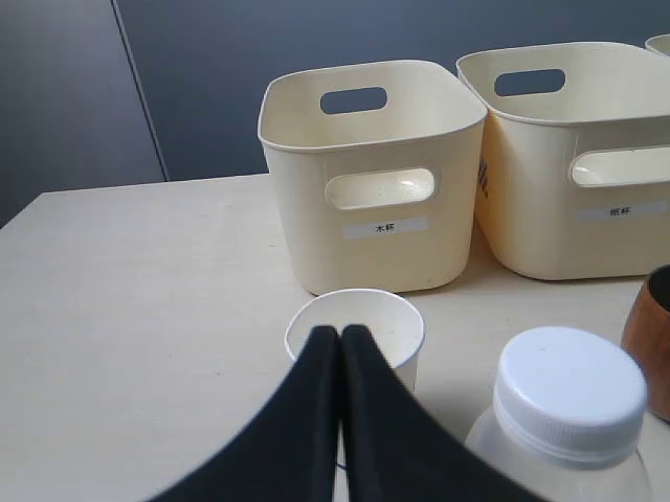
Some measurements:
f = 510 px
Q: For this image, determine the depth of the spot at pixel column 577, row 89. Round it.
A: Around 62 cm
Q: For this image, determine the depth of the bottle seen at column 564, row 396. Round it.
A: Around 17 cm
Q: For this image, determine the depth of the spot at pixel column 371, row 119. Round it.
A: Around 63 cm
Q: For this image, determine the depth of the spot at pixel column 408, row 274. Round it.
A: Around 45 cm
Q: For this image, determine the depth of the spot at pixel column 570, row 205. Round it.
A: Around 41 cm
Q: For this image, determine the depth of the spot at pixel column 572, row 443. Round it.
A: Around 16 cm
